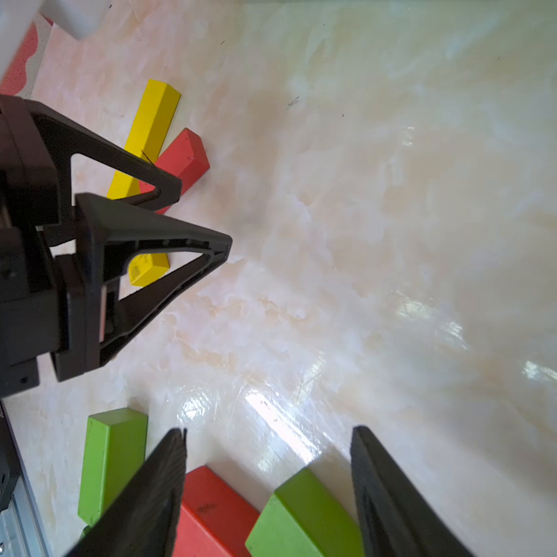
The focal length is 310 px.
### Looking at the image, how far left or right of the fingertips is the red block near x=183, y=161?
Left 5.9 cm.

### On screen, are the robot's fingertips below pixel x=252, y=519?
No.

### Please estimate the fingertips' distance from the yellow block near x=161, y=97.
Approximately 25.1 cm.

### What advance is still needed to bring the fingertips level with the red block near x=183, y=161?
Approximately 16.6 cm.

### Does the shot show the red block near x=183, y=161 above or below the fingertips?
Above.

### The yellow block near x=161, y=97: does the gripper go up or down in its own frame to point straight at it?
Up.

